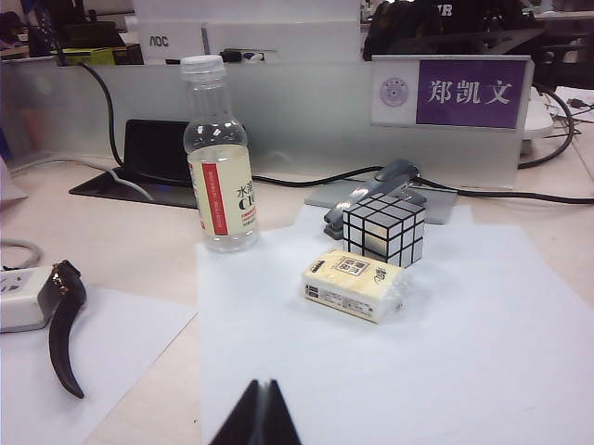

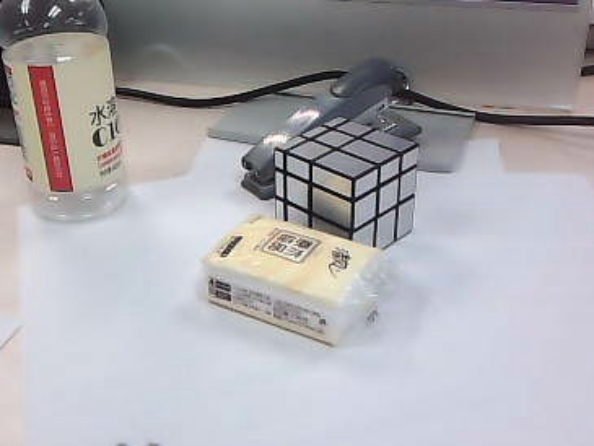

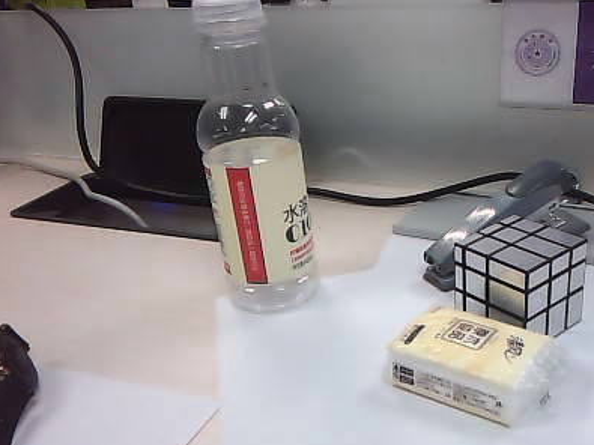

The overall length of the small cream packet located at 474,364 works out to nine centimetres.
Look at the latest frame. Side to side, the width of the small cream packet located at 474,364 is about five centimetres.
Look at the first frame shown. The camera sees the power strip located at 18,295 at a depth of thirty-seven centimetres.
